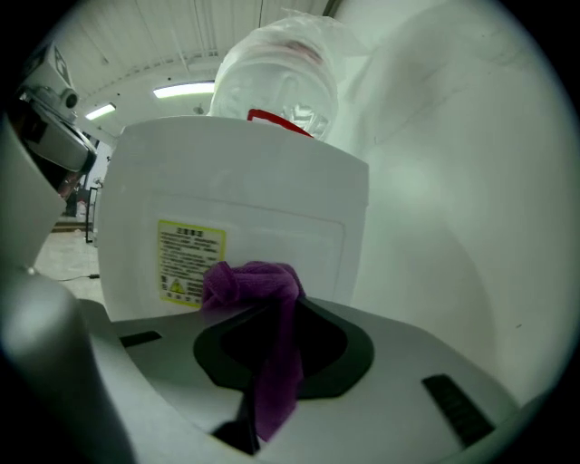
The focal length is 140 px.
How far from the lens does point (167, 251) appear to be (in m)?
0.087

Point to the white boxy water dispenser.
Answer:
(271, 204)

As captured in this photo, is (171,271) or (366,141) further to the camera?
(366,141)

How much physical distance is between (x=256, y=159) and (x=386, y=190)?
9.00 inches

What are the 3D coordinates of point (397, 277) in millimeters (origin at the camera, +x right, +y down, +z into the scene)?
(158, 72, 166)

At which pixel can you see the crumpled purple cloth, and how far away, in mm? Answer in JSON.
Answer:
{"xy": [250, 281], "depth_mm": 98}

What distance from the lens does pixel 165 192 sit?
0.283 ft

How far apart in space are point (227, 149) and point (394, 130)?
0.291 m

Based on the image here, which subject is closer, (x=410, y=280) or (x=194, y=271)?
(x=194, y=271)

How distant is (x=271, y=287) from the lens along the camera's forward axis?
3.96 inches

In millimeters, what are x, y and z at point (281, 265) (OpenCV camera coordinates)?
(-8, 31, 115)

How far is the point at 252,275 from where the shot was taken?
10.0 cm

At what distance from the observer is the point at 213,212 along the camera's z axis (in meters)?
0.097

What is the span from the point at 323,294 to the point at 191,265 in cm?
11.8

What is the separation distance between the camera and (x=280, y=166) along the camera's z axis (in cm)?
10.9

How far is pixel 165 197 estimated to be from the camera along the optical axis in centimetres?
8.6

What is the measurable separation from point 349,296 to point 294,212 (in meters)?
0.106

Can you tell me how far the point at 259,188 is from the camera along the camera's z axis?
106mm

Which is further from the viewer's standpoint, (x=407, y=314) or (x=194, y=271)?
(x=407, y=314)
